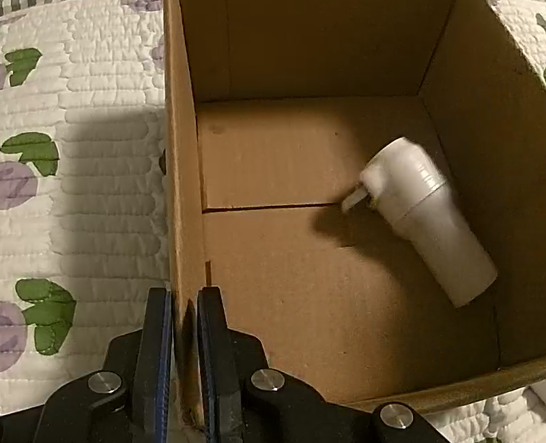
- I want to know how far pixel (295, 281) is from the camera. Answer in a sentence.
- In camera coordinates, pixel (295, 281) has a depth of 9.0 inches.
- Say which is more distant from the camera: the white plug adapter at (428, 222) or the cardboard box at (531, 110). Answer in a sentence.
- Comparing the cardboard box at (531, 110) and the white plug adapter at (428, 222), the more distant object is the white plug adapter.
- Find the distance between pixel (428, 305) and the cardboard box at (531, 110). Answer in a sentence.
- The distance separating pixel (428, 305) and the cardboard box at (531, 110) is roughly 4.8 inches.
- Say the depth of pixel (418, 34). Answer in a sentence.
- The distance between the lens and pixel (418, 34) is 9.5 inches.
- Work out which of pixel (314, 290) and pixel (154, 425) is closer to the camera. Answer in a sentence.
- Between pixel (314, 290) and pixel (154, 425), the one that comes first in depth is pixel (154, 425).
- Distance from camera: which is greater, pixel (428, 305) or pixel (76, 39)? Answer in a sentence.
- Looking at pixel (428, 305) and pixel (76, 39), the one further back is pixel (76, 39).
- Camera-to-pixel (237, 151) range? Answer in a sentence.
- From where the picture was taken, pixel (237, 151) is about 10.2 inches away.
